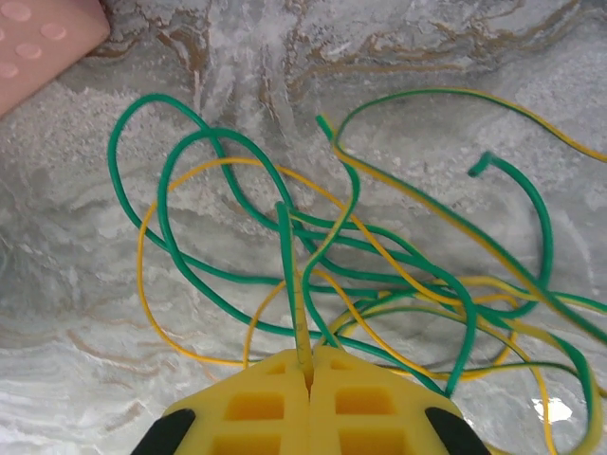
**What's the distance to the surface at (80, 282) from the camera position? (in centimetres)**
17.7

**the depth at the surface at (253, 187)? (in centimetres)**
15.6

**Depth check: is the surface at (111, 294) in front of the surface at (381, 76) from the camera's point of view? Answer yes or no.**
No.

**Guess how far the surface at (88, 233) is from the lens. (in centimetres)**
17.6

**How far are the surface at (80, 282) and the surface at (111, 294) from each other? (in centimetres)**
1.9

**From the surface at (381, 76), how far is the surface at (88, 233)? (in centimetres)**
15.0

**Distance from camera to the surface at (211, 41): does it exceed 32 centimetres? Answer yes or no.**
No.

